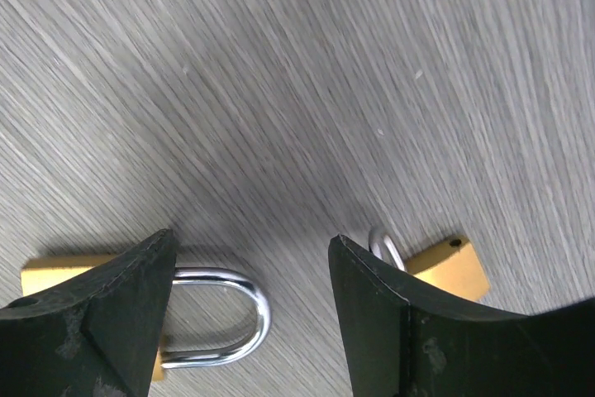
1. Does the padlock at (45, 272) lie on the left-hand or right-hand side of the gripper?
left
